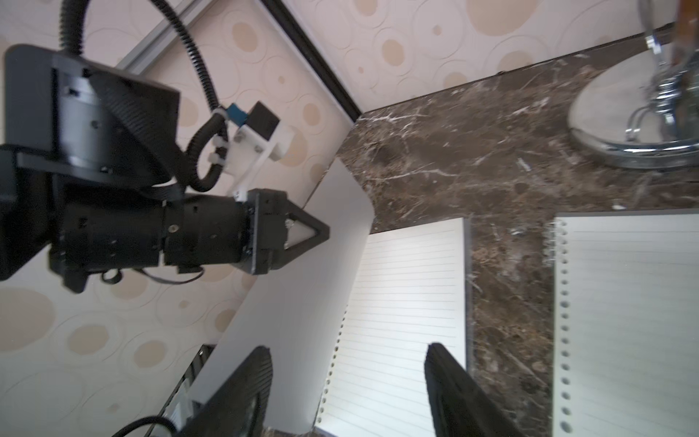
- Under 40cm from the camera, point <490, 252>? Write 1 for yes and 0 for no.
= 1
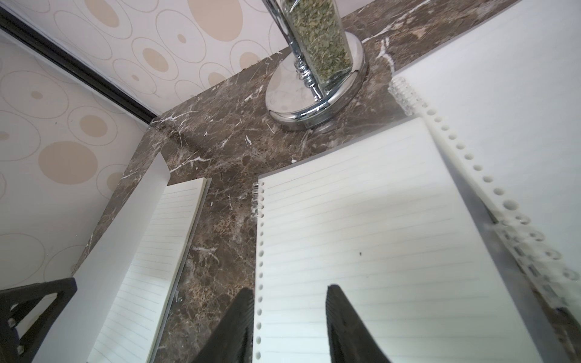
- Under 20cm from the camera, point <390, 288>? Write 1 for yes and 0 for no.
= 1
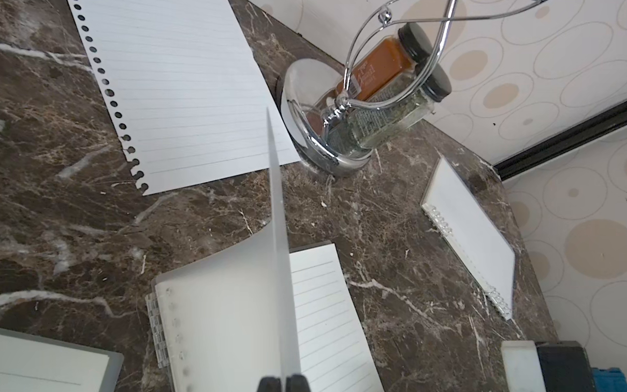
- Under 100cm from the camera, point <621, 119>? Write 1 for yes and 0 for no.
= 1
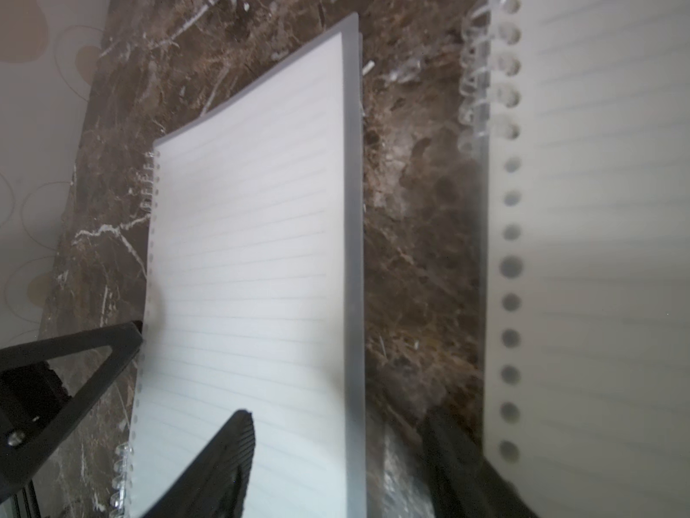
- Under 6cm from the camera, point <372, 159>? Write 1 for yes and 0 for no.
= 0
